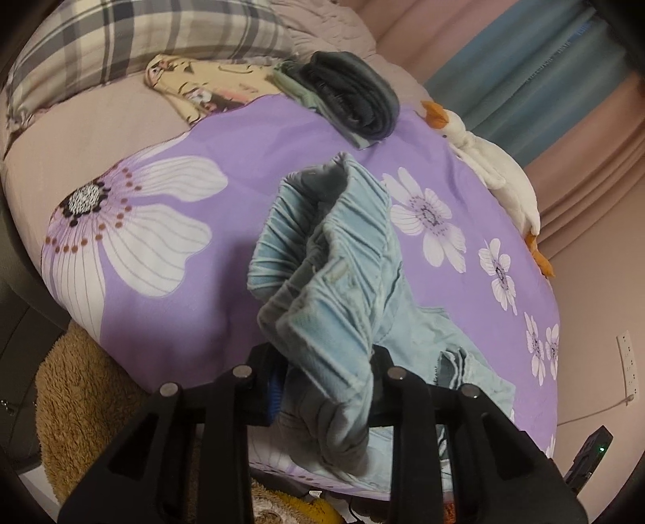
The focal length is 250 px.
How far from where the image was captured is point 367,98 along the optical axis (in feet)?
1.16

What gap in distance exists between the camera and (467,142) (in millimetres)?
757

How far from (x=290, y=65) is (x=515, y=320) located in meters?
0.77

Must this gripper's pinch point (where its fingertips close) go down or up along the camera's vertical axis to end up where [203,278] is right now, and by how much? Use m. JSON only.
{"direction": "up", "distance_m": 0.024}

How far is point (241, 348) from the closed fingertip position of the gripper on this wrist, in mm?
62

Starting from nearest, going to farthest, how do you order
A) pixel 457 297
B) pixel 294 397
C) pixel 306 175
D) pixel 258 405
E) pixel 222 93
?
pixel 258 405 → pixel 294 397 → pixel 306 175 → pixel 222 93 → pixel 457 297

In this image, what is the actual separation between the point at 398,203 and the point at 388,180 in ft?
0.19

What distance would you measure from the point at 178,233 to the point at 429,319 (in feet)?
0.85

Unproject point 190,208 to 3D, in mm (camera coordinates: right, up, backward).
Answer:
(-107, 44, -176)

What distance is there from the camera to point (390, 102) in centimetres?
41.1

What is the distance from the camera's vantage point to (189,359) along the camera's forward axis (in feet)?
0.43

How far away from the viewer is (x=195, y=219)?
0.571 ft

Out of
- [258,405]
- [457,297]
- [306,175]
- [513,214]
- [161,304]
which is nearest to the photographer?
[258,405]

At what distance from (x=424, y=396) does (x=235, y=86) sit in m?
0.44

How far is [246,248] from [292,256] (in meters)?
0.10

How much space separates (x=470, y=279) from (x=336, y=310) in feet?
1.42

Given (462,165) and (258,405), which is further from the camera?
(462,165)

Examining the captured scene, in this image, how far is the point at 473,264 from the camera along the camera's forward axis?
1.501 ft

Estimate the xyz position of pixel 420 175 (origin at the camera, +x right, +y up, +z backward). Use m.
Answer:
(0.223, 0.202, -0.515)

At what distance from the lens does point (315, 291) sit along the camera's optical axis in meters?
0.07

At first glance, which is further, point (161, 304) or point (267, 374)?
point (161, 304)

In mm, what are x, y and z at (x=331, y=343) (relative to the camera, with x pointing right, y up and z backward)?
(2, -23, -70)

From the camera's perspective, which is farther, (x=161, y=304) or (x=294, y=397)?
(x=161, y=304)

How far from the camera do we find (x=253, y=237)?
0.20 m

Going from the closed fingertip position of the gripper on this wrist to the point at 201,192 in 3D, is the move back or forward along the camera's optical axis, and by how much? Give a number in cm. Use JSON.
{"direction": "forward", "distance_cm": 5.9}

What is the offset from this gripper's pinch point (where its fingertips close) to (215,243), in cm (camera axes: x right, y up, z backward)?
(-8.2, 5.0, -4.5)

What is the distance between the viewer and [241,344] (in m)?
0.15
